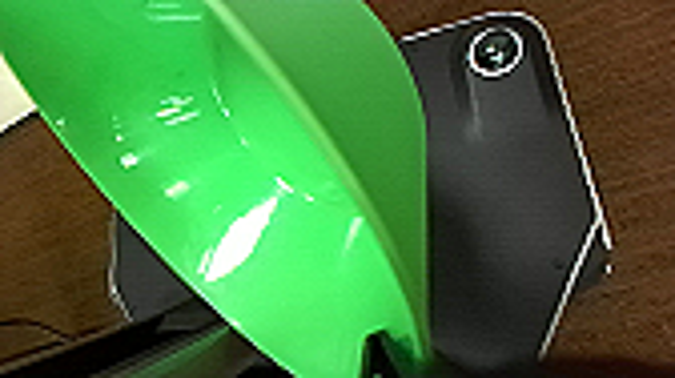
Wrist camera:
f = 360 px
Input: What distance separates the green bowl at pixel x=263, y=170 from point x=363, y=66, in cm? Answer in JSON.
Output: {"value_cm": 11.0}
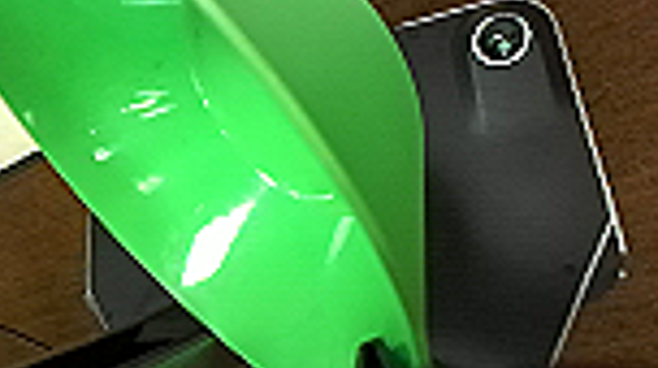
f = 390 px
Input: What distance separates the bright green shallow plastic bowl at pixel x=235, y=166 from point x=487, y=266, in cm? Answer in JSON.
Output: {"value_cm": 28.1}
